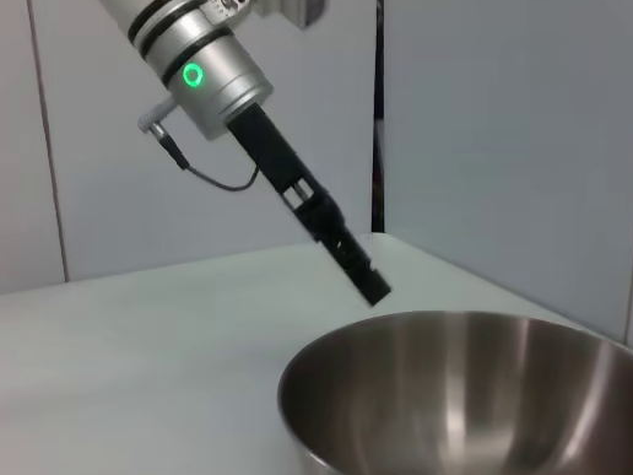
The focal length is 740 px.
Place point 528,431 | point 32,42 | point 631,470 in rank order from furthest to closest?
point 32,42 → point 528,431 → point 631,470

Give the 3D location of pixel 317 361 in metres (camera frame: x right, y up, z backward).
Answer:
(0.000, -0.077, -0.461)

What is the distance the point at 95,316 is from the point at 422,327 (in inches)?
15.06

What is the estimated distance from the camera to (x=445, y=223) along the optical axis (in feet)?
2.892

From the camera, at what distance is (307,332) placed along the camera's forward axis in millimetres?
706

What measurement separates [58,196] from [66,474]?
395mm

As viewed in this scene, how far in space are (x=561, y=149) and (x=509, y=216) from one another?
10.4 centimetres

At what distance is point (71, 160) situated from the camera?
80.6 cm

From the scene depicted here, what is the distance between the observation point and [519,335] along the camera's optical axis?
1.610ft

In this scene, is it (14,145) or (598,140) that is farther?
(14,145)

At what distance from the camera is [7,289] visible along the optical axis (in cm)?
81.6

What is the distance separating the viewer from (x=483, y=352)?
499mm

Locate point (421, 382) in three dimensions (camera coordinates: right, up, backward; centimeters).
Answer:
(7.1, -9.8, -50.0)

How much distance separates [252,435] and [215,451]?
31 mm

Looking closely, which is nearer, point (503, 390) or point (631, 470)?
point (631, 470)

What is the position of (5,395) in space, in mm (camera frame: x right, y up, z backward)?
(-250, -127, -595)

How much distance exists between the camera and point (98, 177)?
0.824 meters

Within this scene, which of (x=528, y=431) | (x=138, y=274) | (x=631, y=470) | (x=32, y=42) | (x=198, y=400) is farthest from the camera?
(x=138, y=274)

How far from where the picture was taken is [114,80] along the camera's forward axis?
801 mm

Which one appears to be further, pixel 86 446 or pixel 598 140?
pixel 598 140

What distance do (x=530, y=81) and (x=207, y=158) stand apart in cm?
37.0

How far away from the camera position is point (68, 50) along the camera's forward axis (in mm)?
772

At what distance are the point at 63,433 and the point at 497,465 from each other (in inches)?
12.08
